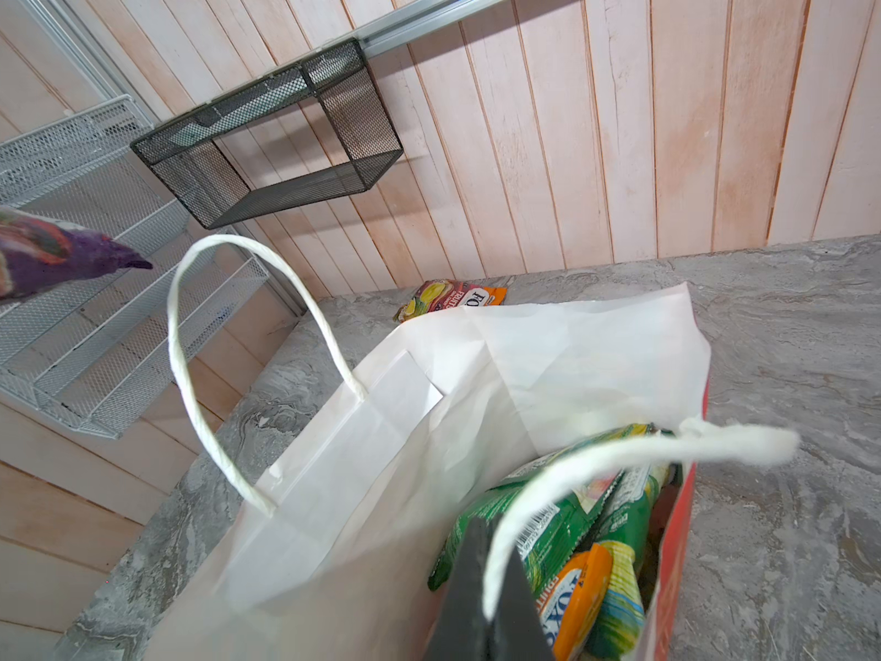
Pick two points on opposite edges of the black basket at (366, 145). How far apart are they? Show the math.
Actual span: about 33.8 cm
Opposite edges: (178, 198), (381, 101)
Apparent span = sqrt((381 - 178)^2 + (198 - 101)^2) = 225 px
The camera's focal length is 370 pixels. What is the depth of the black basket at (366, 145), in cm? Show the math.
Distance = focal length * actual span / apparent span = 370 * 33.8 / 225 = 55.6 cm
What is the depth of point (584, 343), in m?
0.208
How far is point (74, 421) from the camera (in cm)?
45.7
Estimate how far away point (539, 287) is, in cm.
62.0
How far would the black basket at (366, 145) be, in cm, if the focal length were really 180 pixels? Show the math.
Distance = focal length * actual span / apparent span = 180 * 33.8 / 225 = 27.0 cm
